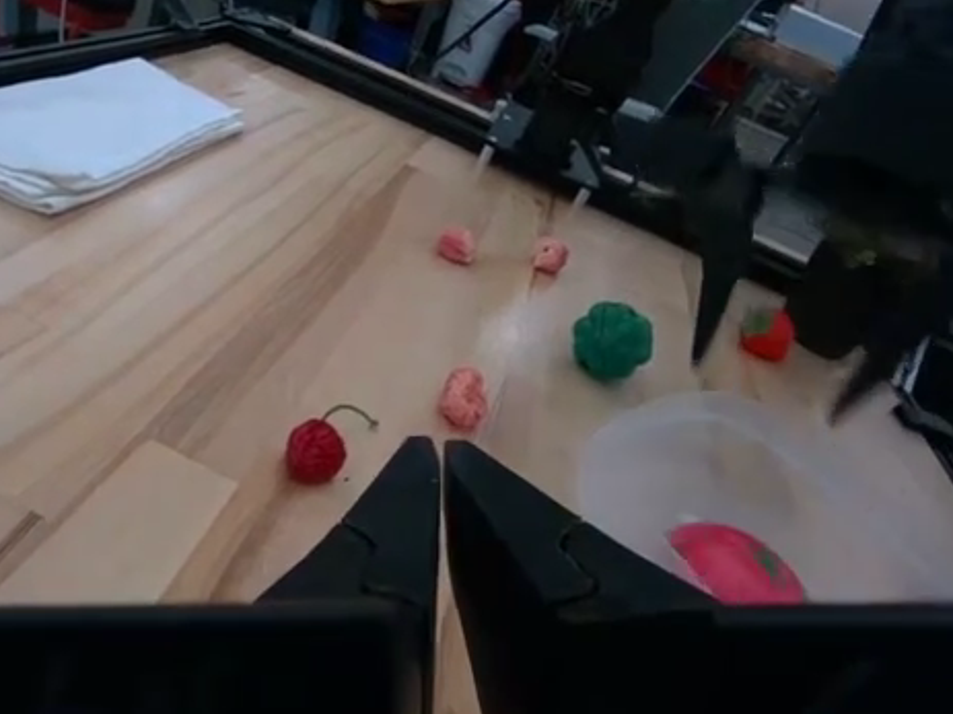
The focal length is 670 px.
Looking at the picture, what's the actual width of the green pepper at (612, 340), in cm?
5.0 centimetres.

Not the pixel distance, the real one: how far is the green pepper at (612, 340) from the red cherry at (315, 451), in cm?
22.4 centimetres.

